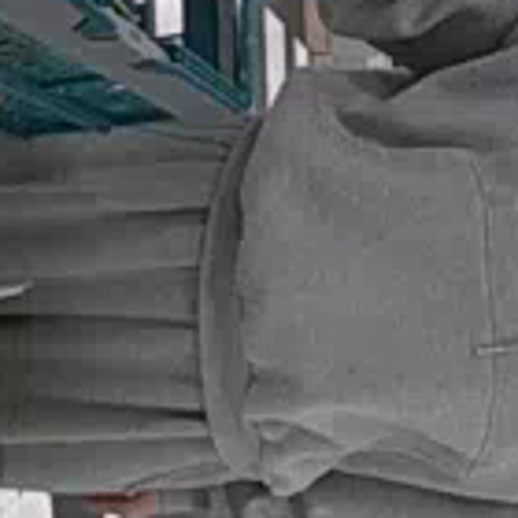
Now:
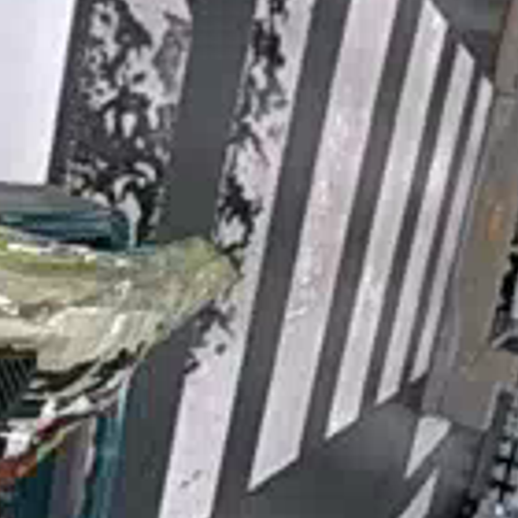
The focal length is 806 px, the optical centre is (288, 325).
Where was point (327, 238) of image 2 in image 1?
hidden
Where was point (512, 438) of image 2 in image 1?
hidden
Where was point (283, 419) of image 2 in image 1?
hidden
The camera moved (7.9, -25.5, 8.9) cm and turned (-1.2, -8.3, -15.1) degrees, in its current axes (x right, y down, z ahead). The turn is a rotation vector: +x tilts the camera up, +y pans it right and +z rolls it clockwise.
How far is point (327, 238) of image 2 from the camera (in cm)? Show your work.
Same point in image 1: hidden, so can't triangulate
Depth ≈ 332.7 cm
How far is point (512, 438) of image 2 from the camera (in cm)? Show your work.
Same point in image 1: hidden, so can't triangulate
Depth ≈ 1295.7 cm
